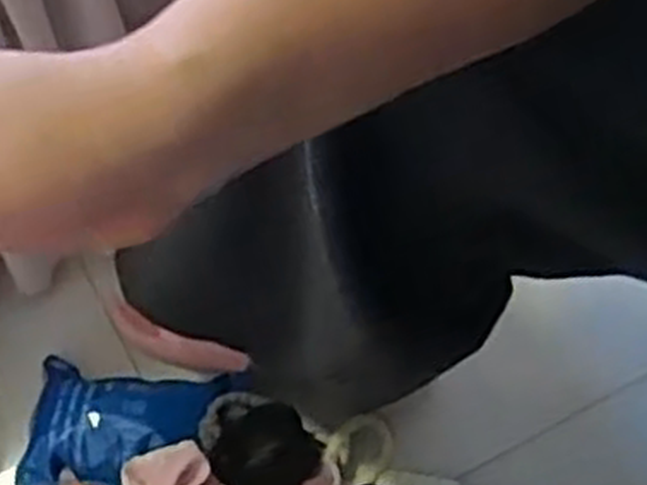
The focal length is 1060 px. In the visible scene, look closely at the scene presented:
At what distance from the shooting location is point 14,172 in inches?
10.73

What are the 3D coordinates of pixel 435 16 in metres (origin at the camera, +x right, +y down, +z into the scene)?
(0.036, -0.071, 0.348)

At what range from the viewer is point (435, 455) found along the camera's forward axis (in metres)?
0.816

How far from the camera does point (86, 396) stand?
2.555 feet

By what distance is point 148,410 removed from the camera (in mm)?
779

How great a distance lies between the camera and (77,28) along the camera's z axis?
0.644m

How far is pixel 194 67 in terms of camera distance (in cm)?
29.8

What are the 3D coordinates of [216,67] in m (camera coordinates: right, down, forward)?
(-0.029, -0.047, 0.300)

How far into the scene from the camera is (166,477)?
0.727m

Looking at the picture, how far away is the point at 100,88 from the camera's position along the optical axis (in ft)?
0.952

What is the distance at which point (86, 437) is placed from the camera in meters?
0.768
